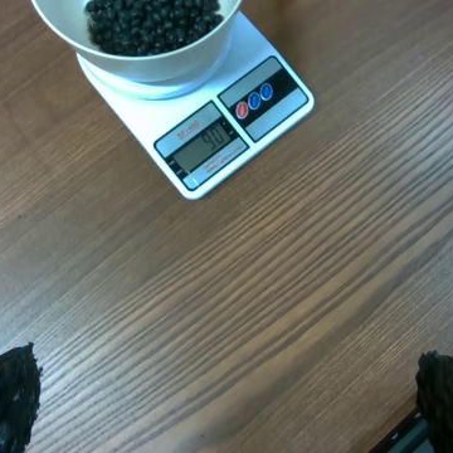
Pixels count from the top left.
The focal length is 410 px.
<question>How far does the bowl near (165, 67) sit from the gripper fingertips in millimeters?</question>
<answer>264 mm</answer>
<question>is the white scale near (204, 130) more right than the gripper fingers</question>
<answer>no</answer>
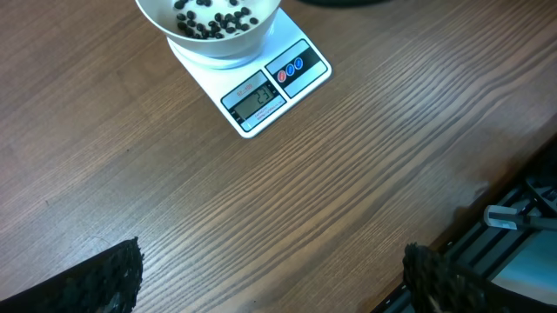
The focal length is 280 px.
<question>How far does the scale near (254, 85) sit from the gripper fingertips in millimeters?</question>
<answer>297 mm</answer>
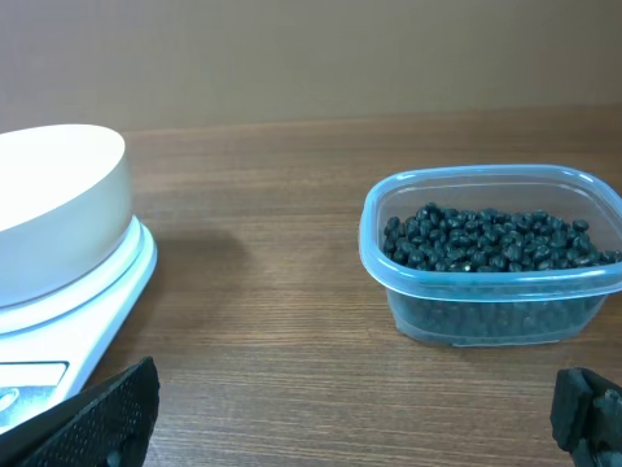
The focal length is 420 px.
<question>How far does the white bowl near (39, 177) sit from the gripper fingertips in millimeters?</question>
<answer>374 mm</answer>
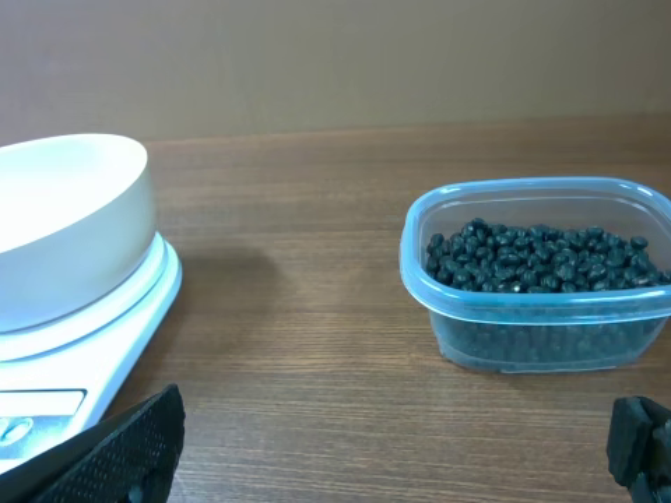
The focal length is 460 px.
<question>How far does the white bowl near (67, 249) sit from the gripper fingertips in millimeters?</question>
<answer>238 mm</answer>
